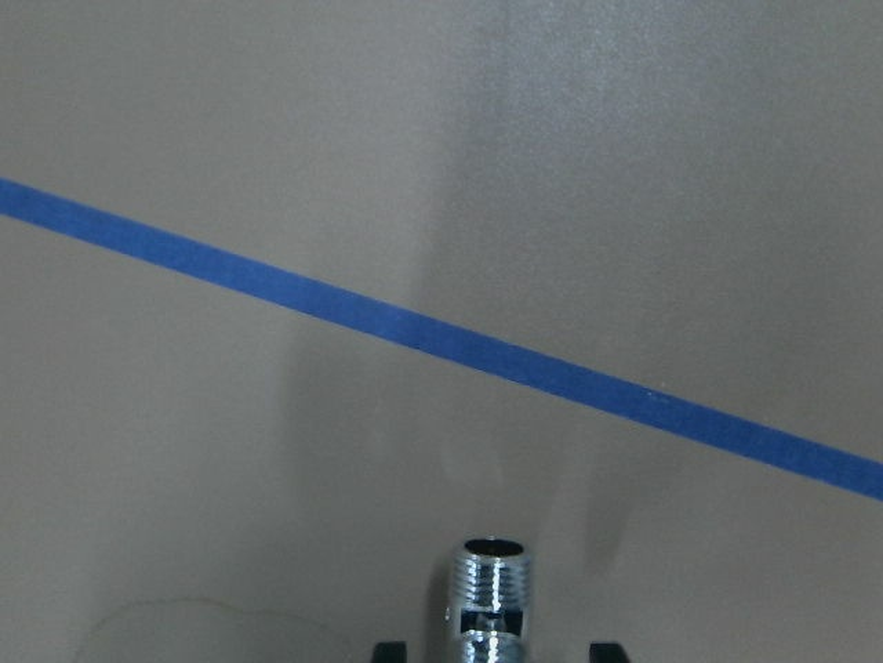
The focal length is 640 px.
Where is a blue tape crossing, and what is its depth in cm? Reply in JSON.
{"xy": [335, 304], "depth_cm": 17.9}
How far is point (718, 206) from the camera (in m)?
0.176
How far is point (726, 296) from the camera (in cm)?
17.7
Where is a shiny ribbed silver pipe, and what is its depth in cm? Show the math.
Position in the image: (489, 597)
Endpoints: (449, 599), (529, 601)
Apparent size = sqrt((529 - 449)^2 + (601 - 599)^2) = 80 px
Physical size ≈ 1.9 cm
Distance = focal length * physical size / apparent size = 640 * 1.9 / 80 = 15.2 cm
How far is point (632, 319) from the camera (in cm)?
17.7
